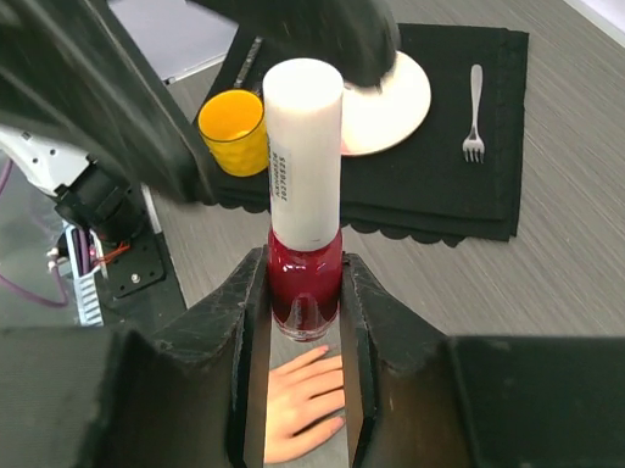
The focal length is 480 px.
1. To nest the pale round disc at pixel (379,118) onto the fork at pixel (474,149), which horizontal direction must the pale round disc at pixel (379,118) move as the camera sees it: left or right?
Right
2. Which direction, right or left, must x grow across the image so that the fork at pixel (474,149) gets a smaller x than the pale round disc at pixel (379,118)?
Left
